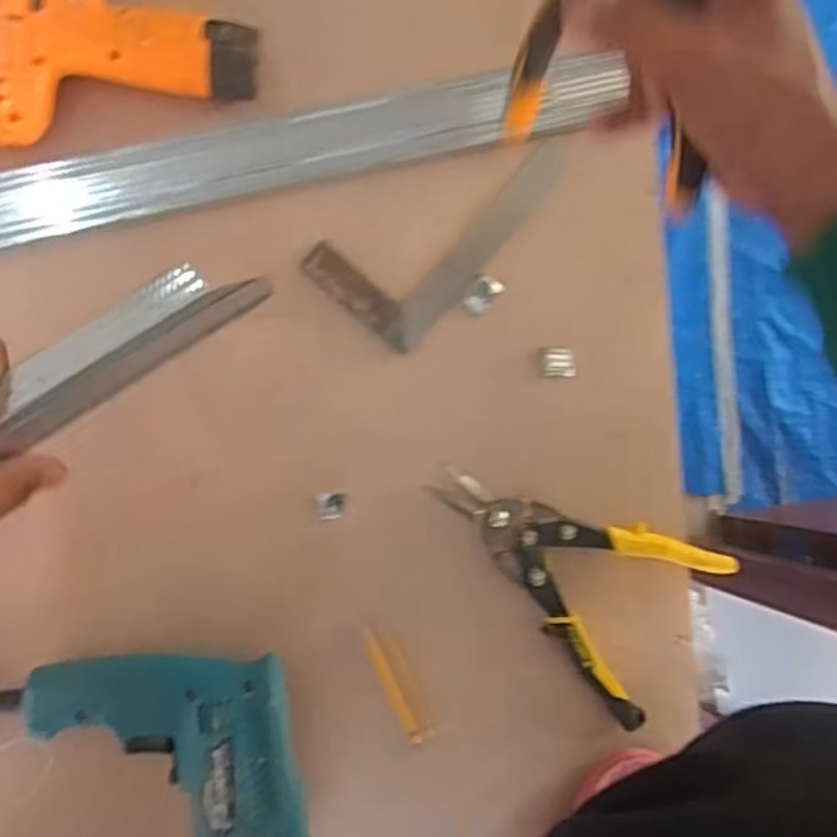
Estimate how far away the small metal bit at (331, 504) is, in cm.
58.7
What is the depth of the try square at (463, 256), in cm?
59.2
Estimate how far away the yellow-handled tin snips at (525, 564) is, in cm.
59.2
